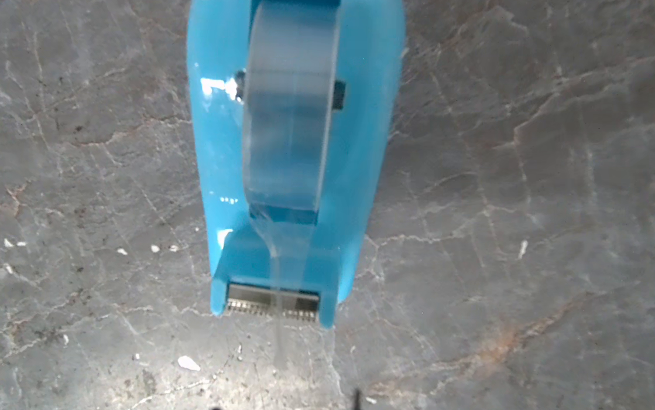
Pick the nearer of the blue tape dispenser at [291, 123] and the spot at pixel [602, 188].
blue tape dispenser at [291, 123]
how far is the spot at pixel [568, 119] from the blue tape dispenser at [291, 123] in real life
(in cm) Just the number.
10.3
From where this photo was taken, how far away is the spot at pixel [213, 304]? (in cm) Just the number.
10.8
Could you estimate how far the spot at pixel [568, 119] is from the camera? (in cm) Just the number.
14.0
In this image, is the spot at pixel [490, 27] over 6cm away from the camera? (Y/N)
Y
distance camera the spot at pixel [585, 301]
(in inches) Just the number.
6.0
